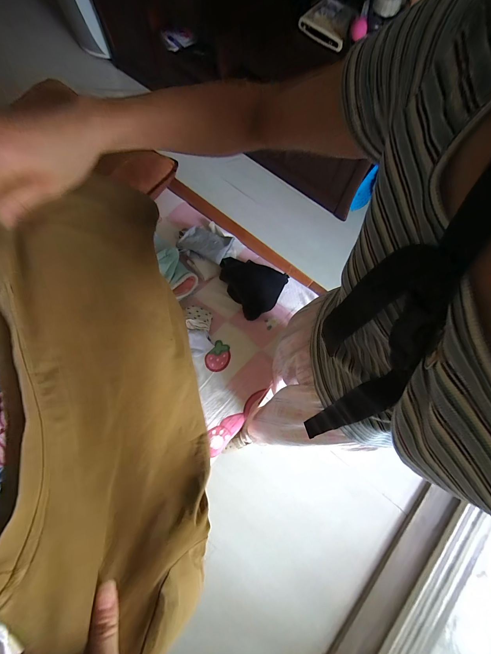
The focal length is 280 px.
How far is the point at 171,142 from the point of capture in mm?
298

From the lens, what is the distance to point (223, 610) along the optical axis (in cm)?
113.0

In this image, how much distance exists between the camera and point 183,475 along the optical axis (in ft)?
1.253

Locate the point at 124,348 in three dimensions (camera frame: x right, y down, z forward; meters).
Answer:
(-0.156, 0.027, 0.357)

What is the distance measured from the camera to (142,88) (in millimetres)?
2012

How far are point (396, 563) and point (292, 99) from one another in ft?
5.201

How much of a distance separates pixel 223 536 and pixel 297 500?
0.360 metres

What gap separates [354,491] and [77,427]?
4.480 feet

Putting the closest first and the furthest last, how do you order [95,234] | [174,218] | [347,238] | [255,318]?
[95,234]
[255,318]
[174,218]
[347,238]

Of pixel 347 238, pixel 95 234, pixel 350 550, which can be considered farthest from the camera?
pixel 347 238

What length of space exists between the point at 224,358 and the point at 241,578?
101.5 centimetres

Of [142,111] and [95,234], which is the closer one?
[142,111]

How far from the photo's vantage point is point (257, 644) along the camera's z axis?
1.095 meters

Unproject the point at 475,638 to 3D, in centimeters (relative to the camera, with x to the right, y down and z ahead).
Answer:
(90.8, 122.7, 109.5)

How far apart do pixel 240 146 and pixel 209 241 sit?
0.596 m

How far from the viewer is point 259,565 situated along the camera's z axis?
3.927 feet

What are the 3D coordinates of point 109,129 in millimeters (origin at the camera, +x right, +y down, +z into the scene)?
(-124, -179, 252)

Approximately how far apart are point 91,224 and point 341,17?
60.56 inches

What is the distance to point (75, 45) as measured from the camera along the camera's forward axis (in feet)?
5.227

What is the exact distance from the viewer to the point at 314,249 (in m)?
1.676

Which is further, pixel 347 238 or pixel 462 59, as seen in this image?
pixel 347 238

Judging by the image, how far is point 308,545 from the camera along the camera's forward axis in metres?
1.223
